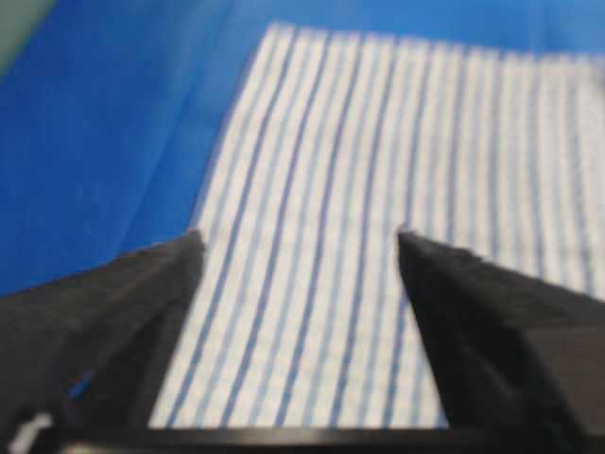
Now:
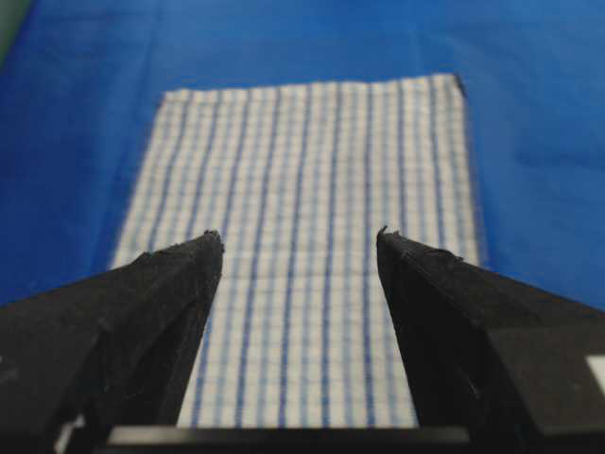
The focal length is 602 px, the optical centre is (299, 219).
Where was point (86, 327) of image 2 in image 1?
on the gripper
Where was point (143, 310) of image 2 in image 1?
on the gripper
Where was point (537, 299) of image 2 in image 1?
on the gripper
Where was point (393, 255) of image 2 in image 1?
on the gripper
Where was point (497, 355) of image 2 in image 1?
on the gripper
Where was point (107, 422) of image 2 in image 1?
on the gripper
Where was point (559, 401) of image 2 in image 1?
on the gripper
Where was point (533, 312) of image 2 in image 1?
on the gripper
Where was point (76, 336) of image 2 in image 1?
on the gripper
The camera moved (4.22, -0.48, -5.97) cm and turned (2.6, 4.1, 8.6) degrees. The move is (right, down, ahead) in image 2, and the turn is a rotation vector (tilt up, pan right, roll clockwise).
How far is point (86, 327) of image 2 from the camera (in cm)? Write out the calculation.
Same point in image 1: it moves with the camera, so can't triangulate
Depth by eye: about 9.4 cm
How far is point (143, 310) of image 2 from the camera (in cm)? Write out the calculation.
Same point in image 1: it moves with the camera, so can't triangulate
Depth by eye: about 10.7 cm
